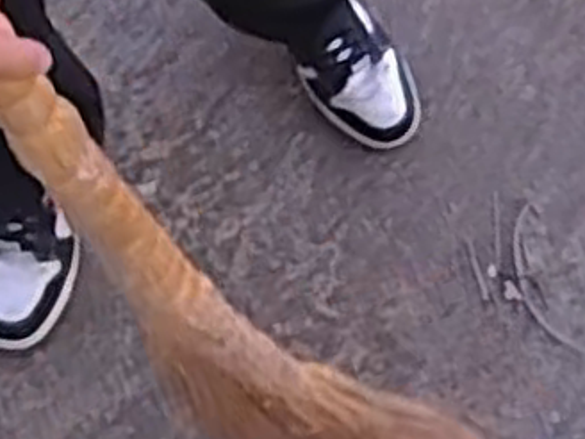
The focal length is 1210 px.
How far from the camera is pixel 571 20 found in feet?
4.317

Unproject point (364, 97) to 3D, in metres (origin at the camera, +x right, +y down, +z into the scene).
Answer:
(0.073, -0.123, 1.218)

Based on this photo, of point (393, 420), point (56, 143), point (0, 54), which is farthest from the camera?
point (393, 420)

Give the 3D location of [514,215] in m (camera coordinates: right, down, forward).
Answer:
(0.222, -0.005, 1.231)

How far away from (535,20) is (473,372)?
400mm

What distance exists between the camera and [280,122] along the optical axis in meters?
1.262

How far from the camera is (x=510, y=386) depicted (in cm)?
116.5

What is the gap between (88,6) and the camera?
130.6cm

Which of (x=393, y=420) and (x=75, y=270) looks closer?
(x=393, y=420)

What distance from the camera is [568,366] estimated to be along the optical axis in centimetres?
117.5

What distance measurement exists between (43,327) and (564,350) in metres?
0.492

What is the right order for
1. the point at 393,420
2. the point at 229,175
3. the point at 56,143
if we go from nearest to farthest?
the point at 56,143, the point at 393,420, the point at 229,175

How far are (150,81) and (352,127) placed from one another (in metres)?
0.219

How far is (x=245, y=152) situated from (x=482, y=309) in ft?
0.929

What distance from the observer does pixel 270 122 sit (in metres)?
1.259

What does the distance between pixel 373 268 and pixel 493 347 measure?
0.135 meters

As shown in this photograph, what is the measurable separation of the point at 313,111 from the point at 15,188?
1.063 ft

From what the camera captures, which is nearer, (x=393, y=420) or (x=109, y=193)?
(x=109, y=193)

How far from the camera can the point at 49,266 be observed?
44.38 inches

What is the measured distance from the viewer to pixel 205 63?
50.26 inches

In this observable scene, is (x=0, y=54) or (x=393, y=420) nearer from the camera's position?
(x=0, y=54)

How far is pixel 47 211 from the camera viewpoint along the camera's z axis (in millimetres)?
1111

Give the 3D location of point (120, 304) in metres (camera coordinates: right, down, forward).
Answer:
(-0.165, 0.081, 1.171)
